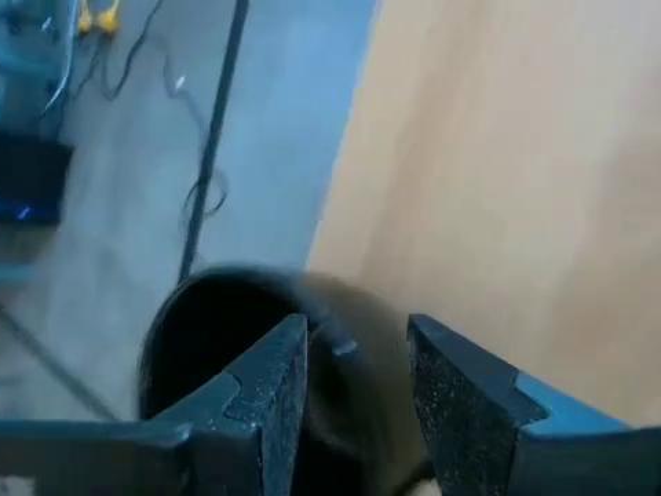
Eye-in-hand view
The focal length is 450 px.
**What's the distance to the surface at 6,26 from the camera position in feet? Digits only.**
7.5

**what is distance of the surface at 387,294 to the camera
Measure in feet. Digits only.**
0.7

**Tell me the distance from the camera to the surface at 310,94. Measure in feet. Digits only.**
4.6

**Compute the depth of the surface at 490,86 in camera coordinates. Measure in feet. Digits only.**
0.6

**Judge whether the surface at 75,51 lies more than 20 feet away from the camera. (Y/N)**
N.

**What depth does the camera see the surface at 245,175 at in feet? Digits only.**
5.1

**How far into the scene is the surface at 116,412, counting from the camera in feet? Digits only.**
6.3

